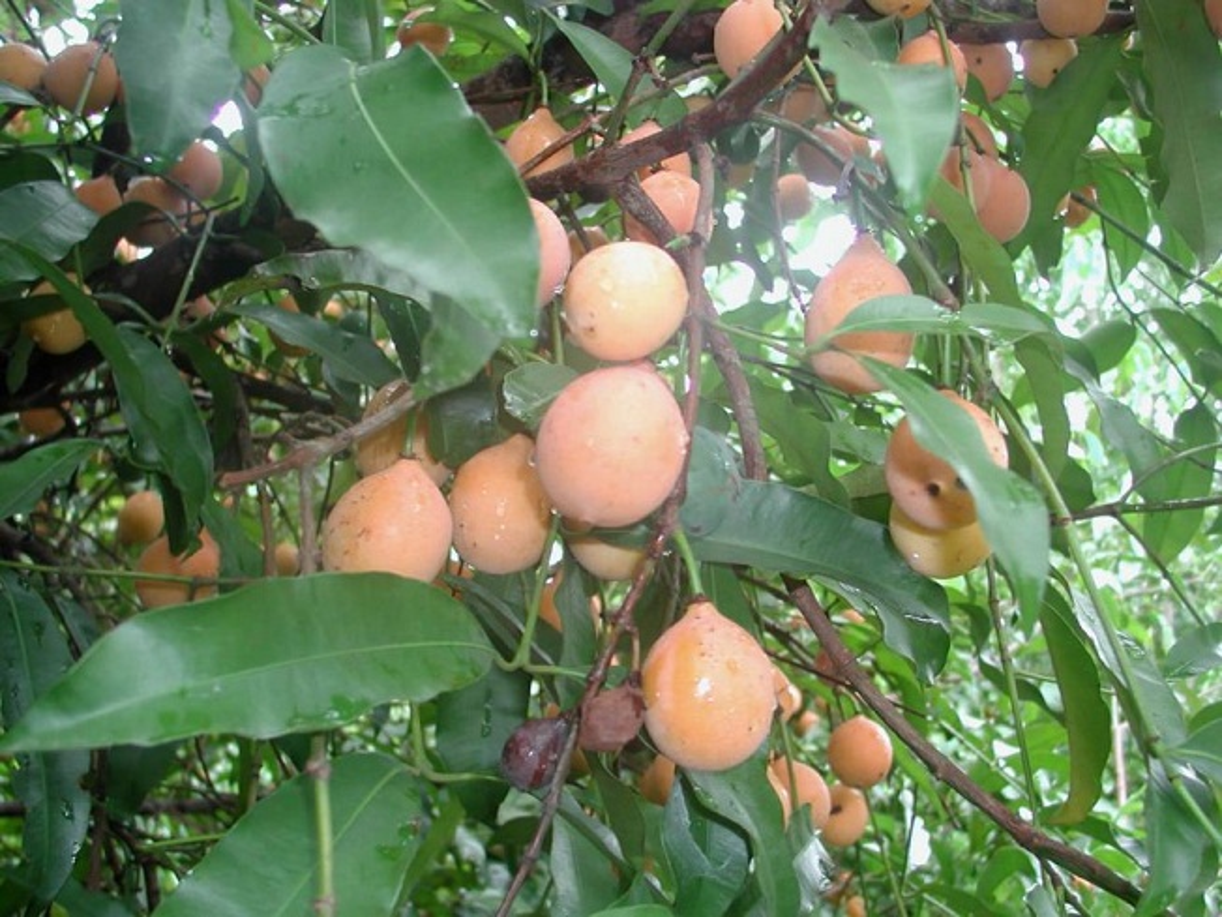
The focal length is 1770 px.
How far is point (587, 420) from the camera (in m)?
0.401
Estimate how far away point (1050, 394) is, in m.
0.499
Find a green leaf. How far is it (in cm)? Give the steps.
Pixel: (409, 194)
Edges: (297, 51), (514, 332)
Span in the image = √((514 - 297)² + (332 - 51)²) = 355 px
Real span ≈ 7.3 cm
Depth = focal length × real span / span in the image = 1770 × 7.3 / 355 = 36.4 cm
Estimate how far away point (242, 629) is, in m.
0.388
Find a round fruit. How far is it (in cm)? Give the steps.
Pixel: (707, 691)
Edges: (700, 601), (713, 769)
Span in the image = √((713 - 700)² + (769 - 601)²) = 169 px
Real span ≈ 3.9 cm
Depth = focal length × real span / span in the image = 1770 × 3.9 / 169 = 40.8 cm
